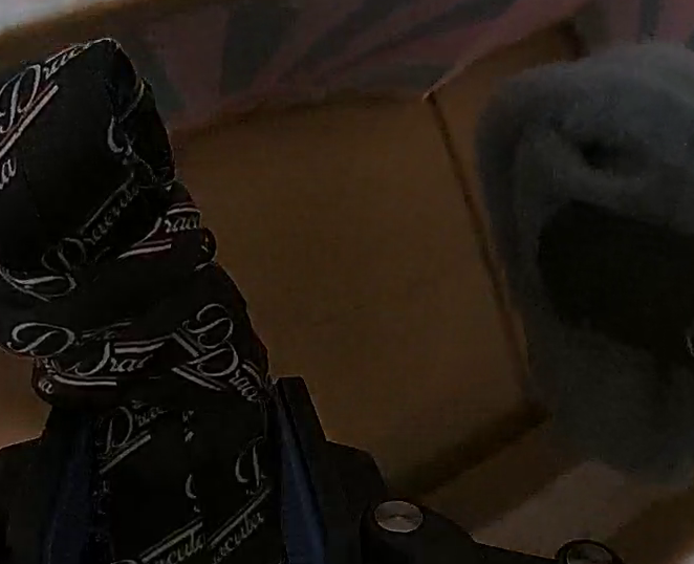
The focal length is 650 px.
Q: Does the spot at pixel [104, 92] lie farther from the camera than the spot at pixel [538, 418]?
1) No 2) Yes
A: 1) No
Q: What depth would a depth sensor at the camera report for the spot at pixel [605, 146]?
1) 51 mm 2) 90 mm 3) 158 mm
A: 2) 90 mm
Q: Would you say the spot at pixel [475, 270] lies more than 500 mm from where the camera is?
1) No 2) Yes
A: 1) No
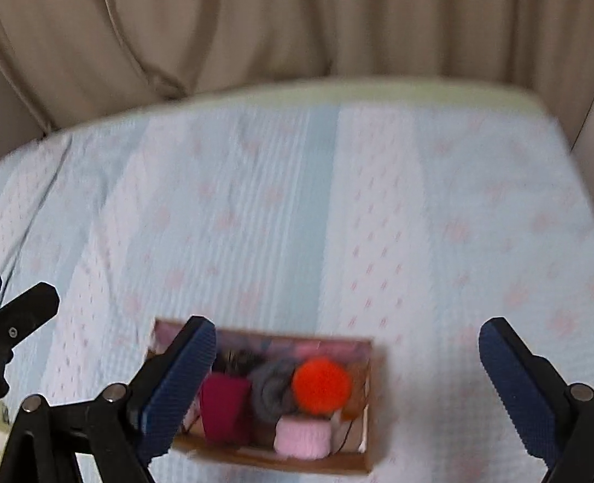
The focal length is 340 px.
Q: Does the spot at pixel [512, 128] lie farther from the camera than the spot at pixel [548, 431]?
1) Yes 2) No
A: 1) Yes
Q: What depth would a depth sensor at the camera report for the spot at pixel [75, 283]?
1) 361 mm 2) 635 mm 3) 206 mm
A: 2) 635 mm
Q: Would you say the spot at pixel [191, 99] lies more than 2000 mm from where the camera is?
1) No 2) Yes
A: 1) No
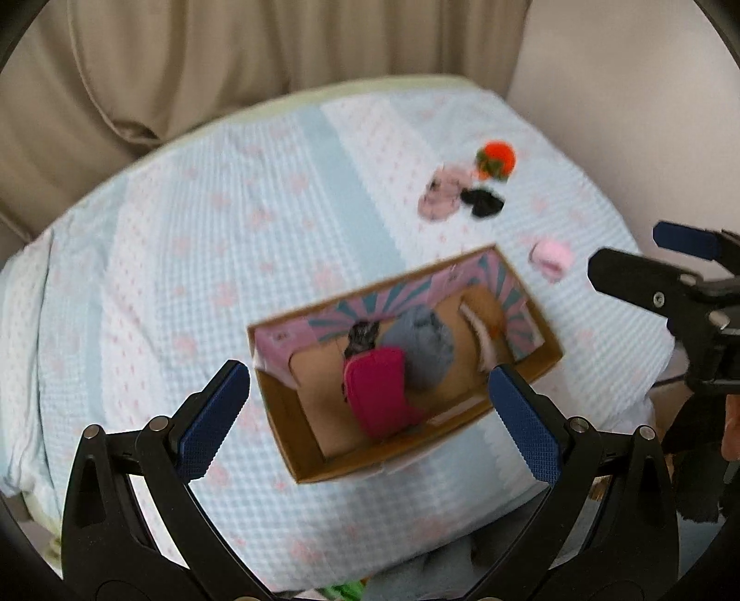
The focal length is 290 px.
Q: Does the spot at pixel [477, 223] lie farther from the camera than the spot at pixel [435, 517]?
1) No 2) Yes
A: 2) Yes
Q: What depth would a depth sensor at the camera report for the spot at pixel [514, 498]?
1) 95 mm 2) 250 mm 3) 58 mm 4) 154 mm
A: 2) 250 mm
Q: Would you say the spot at pixel [286, 199] lies more than 300 mm from where the camera is?
1) Yes 2) No
A: 1) Yes
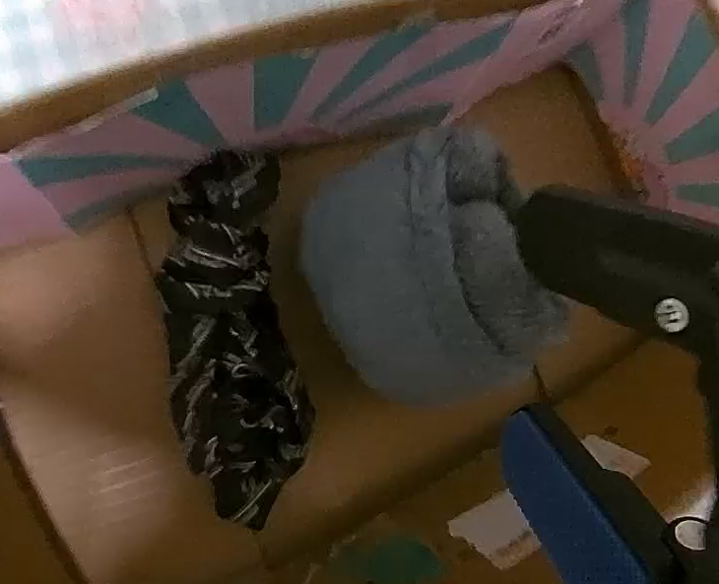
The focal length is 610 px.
Q: What depth would a depth sensor at the camera report for the spot at pixel [406, 197]?
1) 175 mm 2) 88 mm 3) 44 mm
A: 1) 175 mm
Q: Would you say the spot at pixel [138, 13] lies more than 500 mm from where the camera is?
1) No 2) Yes
A: 1) No
